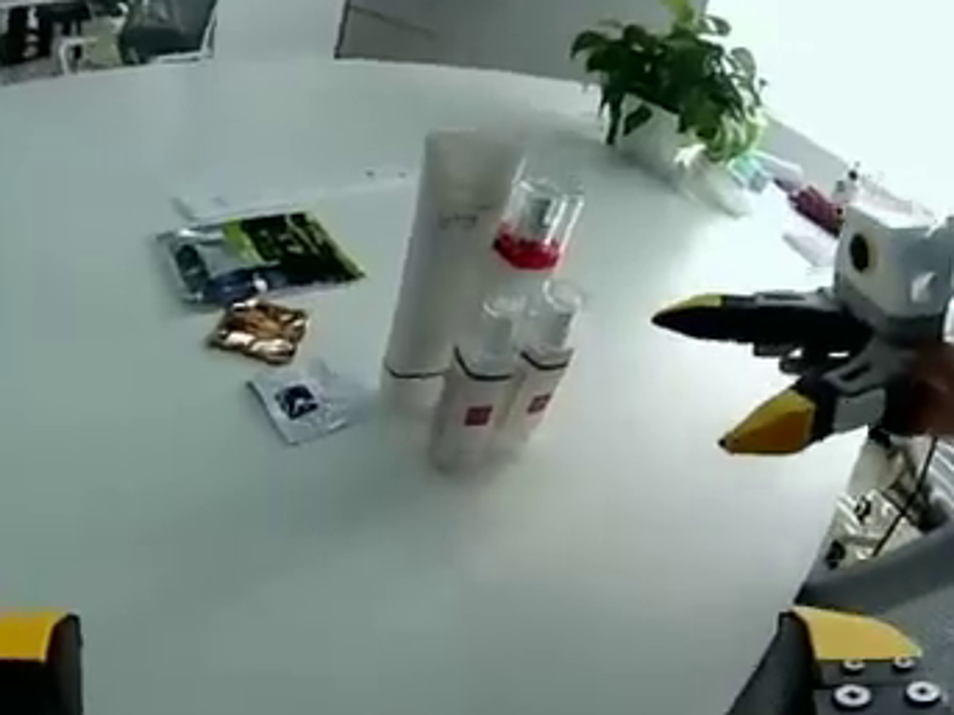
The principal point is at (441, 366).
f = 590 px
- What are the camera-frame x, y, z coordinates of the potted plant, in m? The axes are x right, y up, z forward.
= (0.434, 0.468, 0.895)
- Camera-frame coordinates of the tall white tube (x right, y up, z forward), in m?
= (0.018, 0.096, 0.289)
